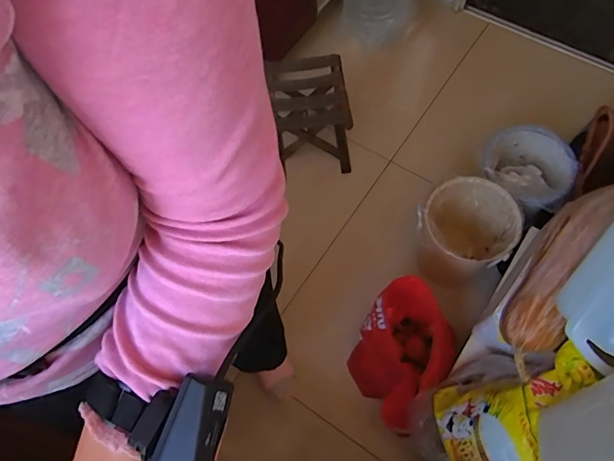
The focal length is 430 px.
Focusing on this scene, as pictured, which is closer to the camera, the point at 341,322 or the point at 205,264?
the point at 205,264

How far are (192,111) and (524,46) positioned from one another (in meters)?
1.754

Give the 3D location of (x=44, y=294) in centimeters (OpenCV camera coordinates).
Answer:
(-12.6, 3.1, 21.2)

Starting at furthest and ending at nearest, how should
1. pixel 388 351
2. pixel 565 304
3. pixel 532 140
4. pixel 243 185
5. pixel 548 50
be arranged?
pixel 548 50, pixel 532 140, pixel 388 351, pixel 565 304, pixel 243 185

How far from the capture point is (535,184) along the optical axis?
1116mm

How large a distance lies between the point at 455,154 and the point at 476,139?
113mm

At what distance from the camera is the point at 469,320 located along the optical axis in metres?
1.152

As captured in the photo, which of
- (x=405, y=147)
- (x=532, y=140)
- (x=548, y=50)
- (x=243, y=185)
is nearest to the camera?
(x=243, y=185)

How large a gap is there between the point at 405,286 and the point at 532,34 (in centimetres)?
121.5

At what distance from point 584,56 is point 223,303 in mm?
1760

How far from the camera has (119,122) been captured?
0.623 ft

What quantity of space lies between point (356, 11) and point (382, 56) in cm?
29.0

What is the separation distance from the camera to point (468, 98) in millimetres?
1703

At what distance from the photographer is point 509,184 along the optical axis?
1108 mm

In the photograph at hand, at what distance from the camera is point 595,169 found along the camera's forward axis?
977mm

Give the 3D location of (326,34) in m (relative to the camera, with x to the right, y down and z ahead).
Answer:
(0.076, -0.745, 1.674)

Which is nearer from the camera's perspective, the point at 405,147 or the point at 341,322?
the point at 341,322

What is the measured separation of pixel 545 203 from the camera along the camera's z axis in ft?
3.500

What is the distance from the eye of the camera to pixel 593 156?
3.413 feet

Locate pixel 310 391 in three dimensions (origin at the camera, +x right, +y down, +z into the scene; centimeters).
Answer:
(1.3, 47.7, 126.4)

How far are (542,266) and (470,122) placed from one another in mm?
1116

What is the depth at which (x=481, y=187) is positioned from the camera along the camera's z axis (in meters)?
1.102

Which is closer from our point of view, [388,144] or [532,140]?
[532,140]
